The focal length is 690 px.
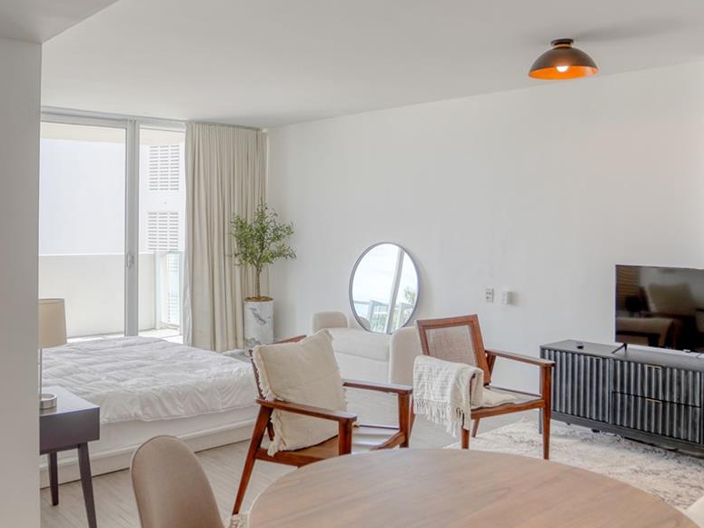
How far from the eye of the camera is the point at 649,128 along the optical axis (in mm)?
5156

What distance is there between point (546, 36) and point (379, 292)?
3387 millimetres

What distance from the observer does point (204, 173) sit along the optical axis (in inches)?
294

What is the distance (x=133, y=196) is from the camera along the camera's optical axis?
23.2 feet

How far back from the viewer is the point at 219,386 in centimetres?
434

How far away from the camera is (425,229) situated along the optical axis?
658 cm

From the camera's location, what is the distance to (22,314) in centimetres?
259

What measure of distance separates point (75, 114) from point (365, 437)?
485 cm

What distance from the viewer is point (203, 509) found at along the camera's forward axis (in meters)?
2.04

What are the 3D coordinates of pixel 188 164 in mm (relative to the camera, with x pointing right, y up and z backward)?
(-1795, 1094, -7335)

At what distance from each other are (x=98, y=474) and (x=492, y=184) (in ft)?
12.8

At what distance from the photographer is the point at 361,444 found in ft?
10.9

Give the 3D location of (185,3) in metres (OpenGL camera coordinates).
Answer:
(-0.86, 1.34, -3.41)

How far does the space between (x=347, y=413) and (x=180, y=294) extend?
5012mm

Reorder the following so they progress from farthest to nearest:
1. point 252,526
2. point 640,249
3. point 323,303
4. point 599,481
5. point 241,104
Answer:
1. point 323,303
2. point 241,104
3. point 640,249
4. point 599,481
5. point 252,526

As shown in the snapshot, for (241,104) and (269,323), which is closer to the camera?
(241,104)

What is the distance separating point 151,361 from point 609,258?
3.45 metres

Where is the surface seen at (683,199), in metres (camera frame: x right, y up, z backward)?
(2.26, 0.46, -5.02)

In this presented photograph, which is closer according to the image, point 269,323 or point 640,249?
point 640,249

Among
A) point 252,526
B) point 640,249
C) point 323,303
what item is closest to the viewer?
point 252,526

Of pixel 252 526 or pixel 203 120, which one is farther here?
pixel 203 120

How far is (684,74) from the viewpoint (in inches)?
196

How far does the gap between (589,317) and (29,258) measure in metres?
4.23
